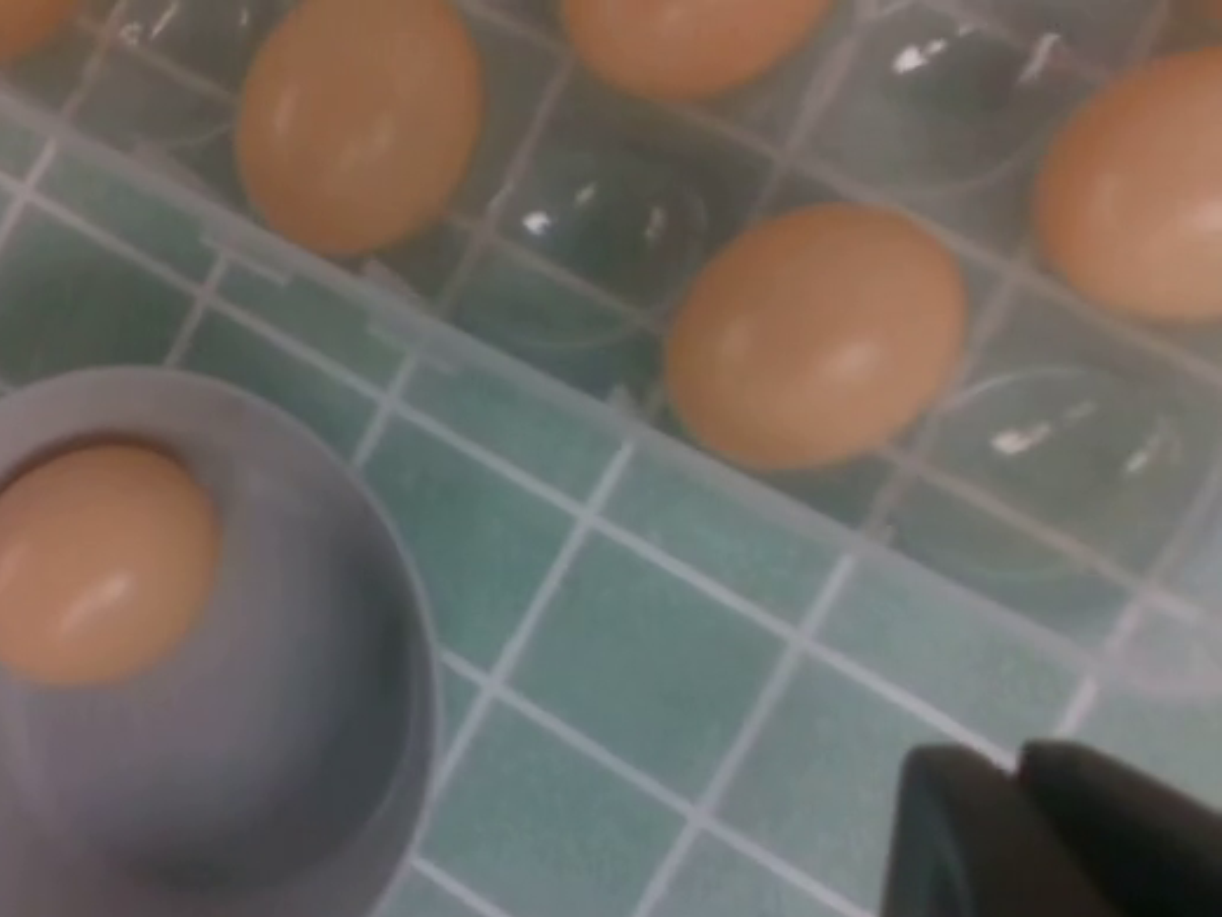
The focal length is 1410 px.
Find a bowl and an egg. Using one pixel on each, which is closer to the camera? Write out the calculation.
Bowl: at (134, 857), depth ≈ 30.6 cm
Egg: at (817, 334), depth ≈ 24.4 cm
Depths: 24.4 < 30.6
Closer to the camera: egg
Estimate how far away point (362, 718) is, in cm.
29.8
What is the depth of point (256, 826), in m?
0.302
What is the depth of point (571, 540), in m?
0.292
